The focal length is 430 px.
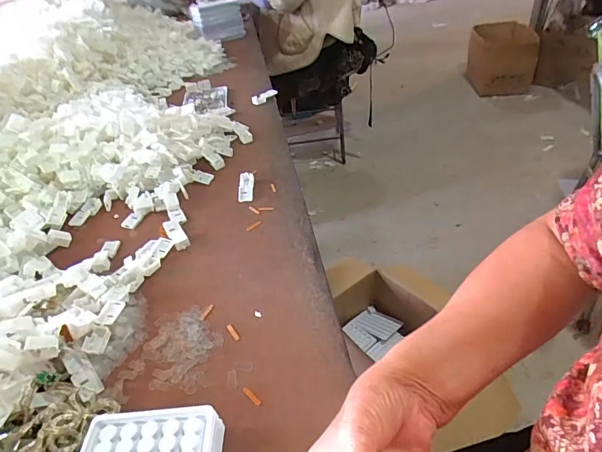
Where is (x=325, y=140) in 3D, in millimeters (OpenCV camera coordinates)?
(115, -402, 2019)

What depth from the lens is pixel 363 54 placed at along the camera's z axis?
1.649 meters

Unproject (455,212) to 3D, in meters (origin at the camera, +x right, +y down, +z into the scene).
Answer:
(0.639, -0.056, 1.756)

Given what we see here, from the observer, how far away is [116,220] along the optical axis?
0.598m

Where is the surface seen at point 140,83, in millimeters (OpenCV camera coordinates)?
(-363, -323, 970)

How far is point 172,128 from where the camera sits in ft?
2.258

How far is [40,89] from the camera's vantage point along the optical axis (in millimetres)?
863

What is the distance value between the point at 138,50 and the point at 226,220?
0.679 metres

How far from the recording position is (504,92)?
2556 millimetres

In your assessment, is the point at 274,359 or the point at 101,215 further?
the point at 101,215

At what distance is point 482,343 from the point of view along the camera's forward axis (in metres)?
0.304

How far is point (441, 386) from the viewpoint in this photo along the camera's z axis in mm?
285

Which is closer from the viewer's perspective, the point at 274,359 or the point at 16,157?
the point at 274,359

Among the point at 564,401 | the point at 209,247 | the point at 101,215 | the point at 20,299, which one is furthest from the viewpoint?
the point at 101,215

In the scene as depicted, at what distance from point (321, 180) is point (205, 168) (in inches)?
48.27

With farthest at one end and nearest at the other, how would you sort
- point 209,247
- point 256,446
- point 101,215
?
point 101,215 → point 209,247 → point 256,446

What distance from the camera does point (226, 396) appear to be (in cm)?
36.8

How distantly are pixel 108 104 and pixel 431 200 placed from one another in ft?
4.443

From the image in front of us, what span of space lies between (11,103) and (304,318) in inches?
29.57

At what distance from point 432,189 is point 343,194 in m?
0.409

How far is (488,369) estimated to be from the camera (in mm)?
302

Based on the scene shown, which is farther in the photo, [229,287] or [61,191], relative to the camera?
[61,191]

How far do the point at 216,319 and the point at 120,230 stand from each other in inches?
9.10
